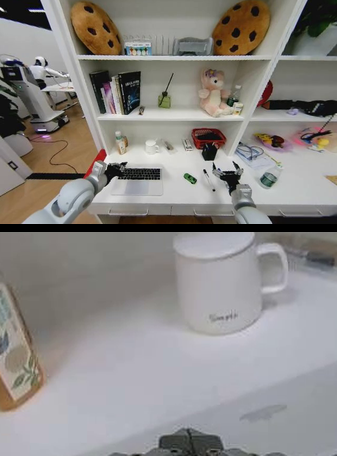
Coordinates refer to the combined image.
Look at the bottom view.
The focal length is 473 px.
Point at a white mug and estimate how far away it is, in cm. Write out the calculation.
Pixel: (221, 275)
Edge pixels: (178, 297), (276, 244)
Apparent size = √((276 - 178)² + (297 - 244)²) = 111 px
Physical size ≈ 10.9 cm
Distance = focal length × physical size / apparent size = 473 × 10.9 / 111 = 46.4 cm
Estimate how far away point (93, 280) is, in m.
0.593
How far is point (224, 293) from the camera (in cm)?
44.8
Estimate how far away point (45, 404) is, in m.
0.430
